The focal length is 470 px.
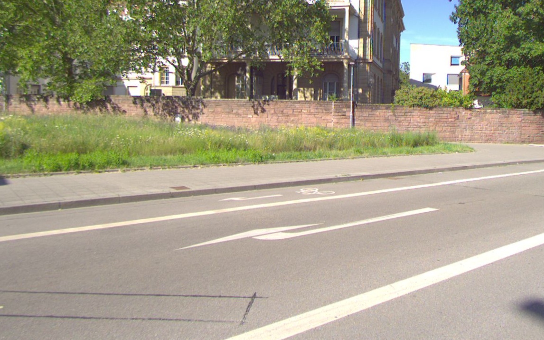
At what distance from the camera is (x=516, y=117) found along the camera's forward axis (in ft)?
99.5

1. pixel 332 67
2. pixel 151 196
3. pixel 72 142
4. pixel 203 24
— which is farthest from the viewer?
pixel 332 67

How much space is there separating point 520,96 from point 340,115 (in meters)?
12.4

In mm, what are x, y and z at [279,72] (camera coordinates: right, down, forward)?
(790, -9415, 46851)

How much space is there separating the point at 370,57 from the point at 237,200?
34.5 meters

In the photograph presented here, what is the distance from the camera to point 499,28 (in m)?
38.2

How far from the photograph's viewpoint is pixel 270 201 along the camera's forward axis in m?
9.00

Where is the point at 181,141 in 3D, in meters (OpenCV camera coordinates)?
(-2.80, -0.87, 14.98)

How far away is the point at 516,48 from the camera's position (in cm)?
3195

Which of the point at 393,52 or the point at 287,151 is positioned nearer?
the point at 287,151

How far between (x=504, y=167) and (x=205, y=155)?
1016 cm

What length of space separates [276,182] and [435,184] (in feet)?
13.0

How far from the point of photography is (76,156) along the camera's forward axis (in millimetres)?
11542

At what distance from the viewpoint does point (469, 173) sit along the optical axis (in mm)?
14232

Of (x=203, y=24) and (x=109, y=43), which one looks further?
(x=109, y=43)

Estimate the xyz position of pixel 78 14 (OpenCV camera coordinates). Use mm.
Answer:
(-11883, -9220, 29191)

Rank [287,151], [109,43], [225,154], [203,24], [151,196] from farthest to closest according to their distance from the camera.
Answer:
[109,43]
[203,24]
[287,151]
[225,154]
[151,196]

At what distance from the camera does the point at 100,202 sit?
8.76m

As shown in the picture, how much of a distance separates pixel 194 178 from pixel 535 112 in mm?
28075

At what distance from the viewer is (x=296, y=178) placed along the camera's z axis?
1160 cm

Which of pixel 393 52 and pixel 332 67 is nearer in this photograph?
pixel 332 67

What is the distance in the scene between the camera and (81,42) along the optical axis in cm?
2859

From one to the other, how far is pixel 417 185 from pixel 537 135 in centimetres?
2456
